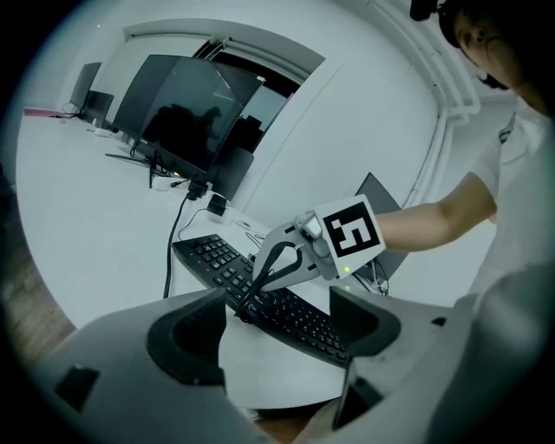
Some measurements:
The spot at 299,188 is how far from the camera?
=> 67.8 cm.
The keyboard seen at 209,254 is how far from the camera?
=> 22.7 cm.
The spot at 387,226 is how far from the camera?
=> 18.8 cm.
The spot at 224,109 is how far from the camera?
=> 30.8 cm.
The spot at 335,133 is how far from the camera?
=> 59.8 cm.
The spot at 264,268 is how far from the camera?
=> 19.7 cm.
